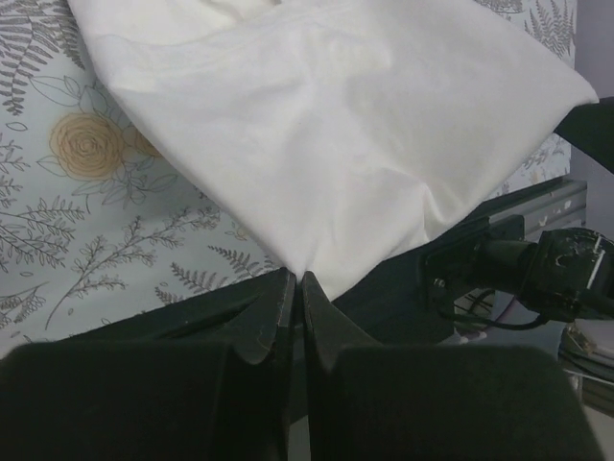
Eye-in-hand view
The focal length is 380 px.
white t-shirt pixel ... (x=345, y=125)
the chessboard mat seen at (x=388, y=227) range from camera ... no chessboard mat in this image
